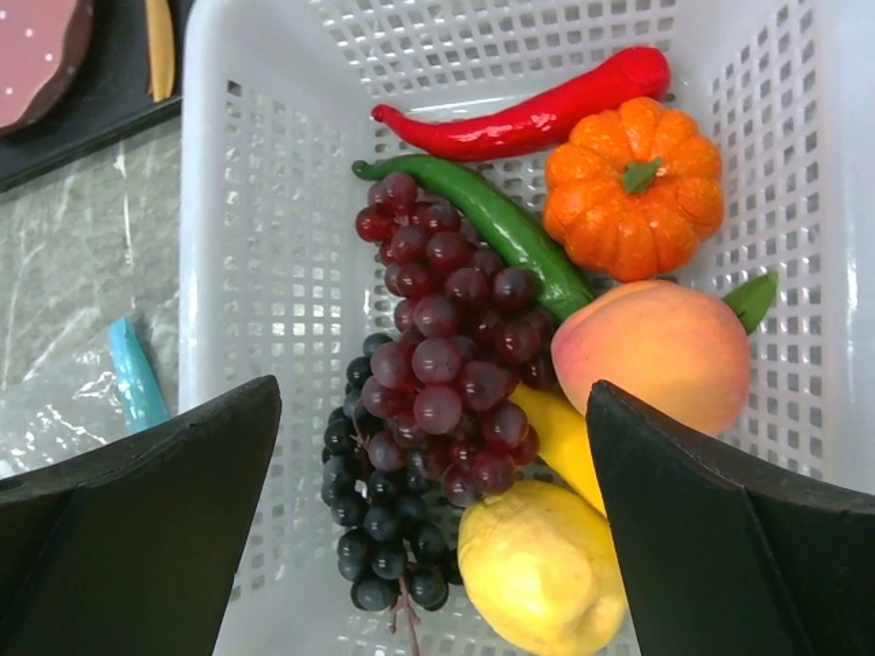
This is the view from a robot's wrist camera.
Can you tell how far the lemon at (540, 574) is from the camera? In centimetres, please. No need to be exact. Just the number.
22
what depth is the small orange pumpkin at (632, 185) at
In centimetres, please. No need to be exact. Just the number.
22
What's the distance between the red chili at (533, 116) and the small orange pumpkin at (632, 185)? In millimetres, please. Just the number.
71
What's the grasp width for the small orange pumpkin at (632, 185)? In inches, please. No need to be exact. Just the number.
3
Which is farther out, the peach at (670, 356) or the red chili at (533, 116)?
red chili
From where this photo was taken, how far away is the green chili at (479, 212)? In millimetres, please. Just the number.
273
